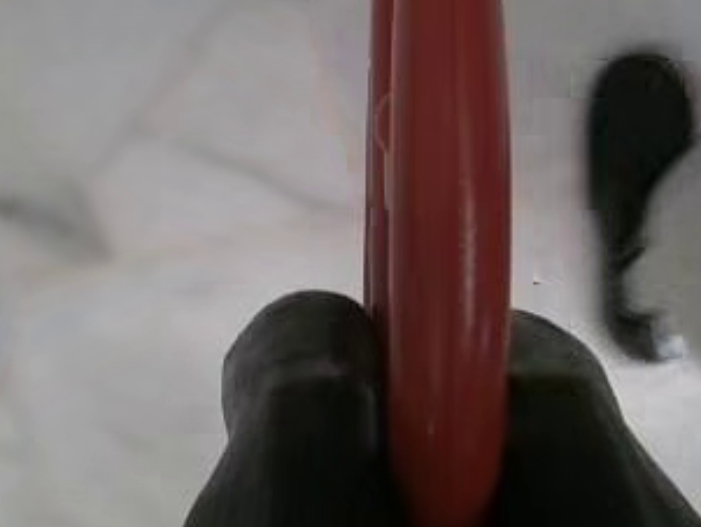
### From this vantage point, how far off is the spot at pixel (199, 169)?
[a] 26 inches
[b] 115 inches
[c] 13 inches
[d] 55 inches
a

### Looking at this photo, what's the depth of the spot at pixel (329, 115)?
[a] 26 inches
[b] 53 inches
a

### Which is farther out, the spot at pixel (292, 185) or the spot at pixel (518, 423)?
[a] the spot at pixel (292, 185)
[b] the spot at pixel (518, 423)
a

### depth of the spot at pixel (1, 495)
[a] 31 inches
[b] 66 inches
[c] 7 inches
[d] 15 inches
a

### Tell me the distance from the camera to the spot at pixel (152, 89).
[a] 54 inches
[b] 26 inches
b

